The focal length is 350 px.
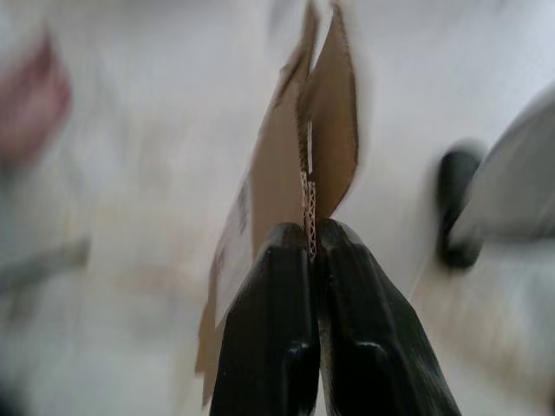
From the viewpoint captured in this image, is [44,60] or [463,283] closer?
[463,283]

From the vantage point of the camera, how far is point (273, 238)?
0.08 m

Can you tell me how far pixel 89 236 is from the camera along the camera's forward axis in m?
0.77

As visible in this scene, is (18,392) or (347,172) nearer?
(347,172)

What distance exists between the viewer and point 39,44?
83.5cm

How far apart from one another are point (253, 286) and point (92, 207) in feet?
2.65

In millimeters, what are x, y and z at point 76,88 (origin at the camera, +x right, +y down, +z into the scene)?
(-460, -271, 799)

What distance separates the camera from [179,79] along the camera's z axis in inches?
29.39

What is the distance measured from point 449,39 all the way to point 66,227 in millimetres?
840

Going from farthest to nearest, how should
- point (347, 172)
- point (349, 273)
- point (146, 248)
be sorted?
point (146, 248)
point (347, 172)
point (349, 273)

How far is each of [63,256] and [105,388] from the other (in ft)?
1.00

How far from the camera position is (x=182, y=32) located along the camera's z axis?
755 mm

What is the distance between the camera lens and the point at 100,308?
2.533ft

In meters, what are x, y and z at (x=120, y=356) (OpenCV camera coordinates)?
(-0.343, 0.321, 0.762)

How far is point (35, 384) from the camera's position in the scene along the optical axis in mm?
817

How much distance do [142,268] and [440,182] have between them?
595 mm

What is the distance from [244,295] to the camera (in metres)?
0.07
